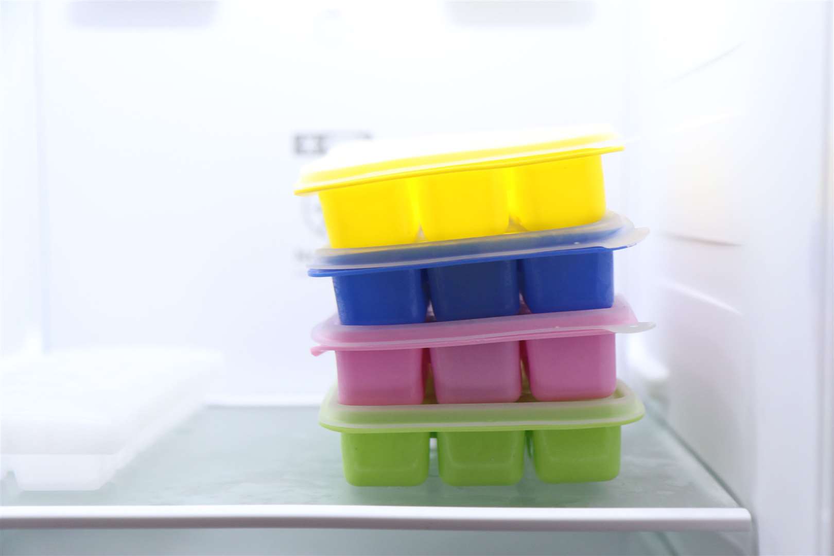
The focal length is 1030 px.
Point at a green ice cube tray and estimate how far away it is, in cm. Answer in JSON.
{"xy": [484, 438], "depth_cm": 40.9}
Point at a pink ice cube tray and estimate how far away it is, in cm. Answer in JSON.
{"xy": [479, 356], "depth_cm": 40.6}
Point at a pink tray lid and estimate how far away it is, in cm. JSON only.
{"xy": [475, 330], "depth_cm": 39.8}
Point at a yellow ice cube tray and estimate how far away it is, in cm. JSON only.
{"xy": [461, 186], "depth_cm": 39.4}
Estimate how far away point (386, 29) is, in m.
0.55
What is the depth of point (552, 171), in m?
0.39
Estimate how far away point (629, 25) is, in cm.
54.0
